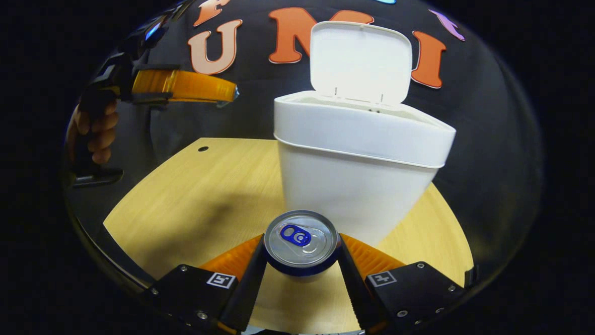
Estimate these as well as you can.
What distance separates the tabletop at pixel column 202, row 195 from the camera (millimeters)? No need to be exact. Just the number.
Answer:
415
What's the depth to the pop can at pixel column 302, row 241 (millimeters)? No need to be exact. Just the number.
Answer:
114
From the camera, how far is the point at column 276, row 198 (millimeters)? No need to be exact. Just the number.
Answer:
412
